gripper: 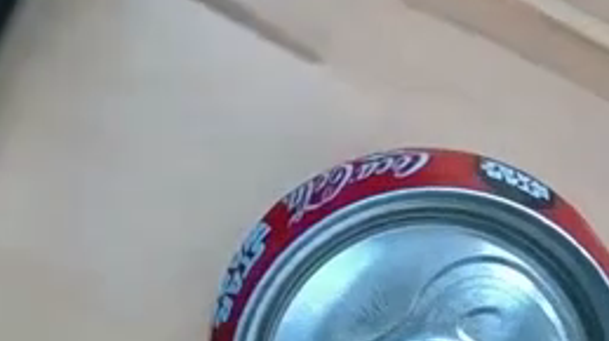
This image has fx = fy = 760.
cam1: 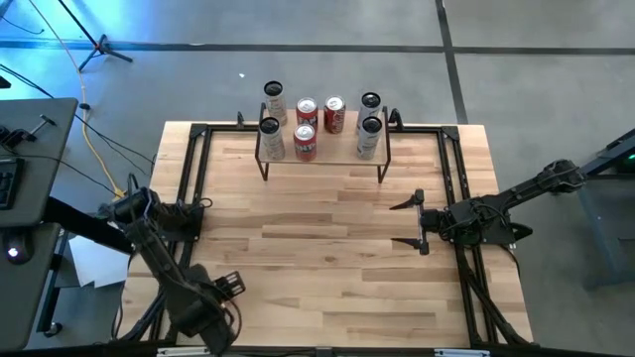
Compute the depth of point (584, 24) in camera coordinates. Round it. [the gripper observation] Measured from the camera, point (584, 24) is 21 cm away.
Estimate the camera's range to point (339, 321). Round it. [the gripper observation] The photo places point (339, 321) at a depth of 9 cm.
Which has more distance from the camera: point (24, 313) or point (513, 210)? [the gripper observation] As for point (513, 210) and point (24, 313), the farther away is point (24, 313).
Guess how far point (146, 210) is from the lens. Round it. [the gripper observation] The photo places point (146, 210) at a depth of 22 cm.
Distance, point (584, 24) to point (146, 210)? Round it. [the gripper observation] A string stretched from point (584, 24) to point (146, 210) would measure 13 cm.
